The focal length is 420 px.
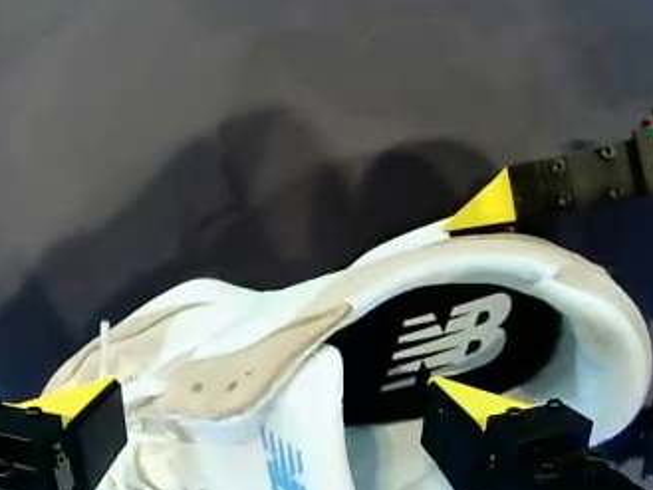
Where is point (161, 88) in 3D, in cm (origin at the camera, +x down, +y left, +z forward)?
(-8.8, 9.1, 21.1)

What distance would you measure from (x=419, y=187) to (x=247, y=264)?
9.4cm

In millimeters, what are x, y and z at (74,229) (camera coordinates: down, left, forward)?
(-8, 152, 221)

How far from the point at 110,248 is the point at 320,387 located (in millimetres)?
175

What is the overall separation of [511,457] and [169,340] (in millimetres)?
140

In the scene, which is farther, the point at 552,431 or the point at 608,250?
the point at 608,250

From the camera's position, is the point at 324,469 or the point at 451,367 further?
the point at 451,367

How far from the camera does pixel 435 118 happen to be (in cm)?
19.6

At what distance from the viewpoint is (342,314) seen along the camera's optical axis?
11.4 cm

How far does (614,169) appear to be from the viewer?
0.120 m

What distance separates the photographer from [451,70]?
0.193 metres

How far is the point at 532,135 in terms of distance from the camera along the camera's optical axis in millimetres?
191

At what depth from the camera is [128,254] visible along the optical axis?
0.218 meters

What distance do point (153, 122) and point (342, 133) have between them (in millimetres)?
105

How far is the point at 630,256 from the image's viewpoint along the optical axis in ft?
0.615

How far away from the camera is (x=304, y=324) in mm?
115

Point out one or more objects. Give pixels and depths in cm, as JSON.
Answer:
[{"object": "black insole", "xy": [449, 338], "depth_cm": 16.1}, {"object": "white tongue", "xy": [262, 465], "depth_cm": 10.0}]

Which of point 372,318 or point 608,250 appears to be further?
point 608,250
